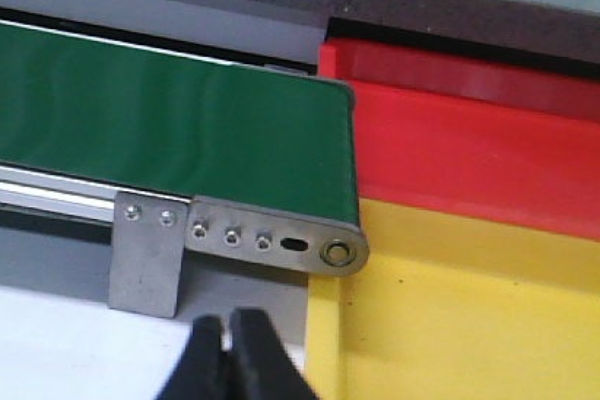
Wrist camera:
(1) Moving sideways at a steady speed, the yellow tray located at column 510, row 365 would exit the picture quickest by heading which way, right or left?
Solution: right
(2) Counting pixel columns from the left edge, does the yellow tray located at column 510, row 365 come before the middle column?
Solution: no
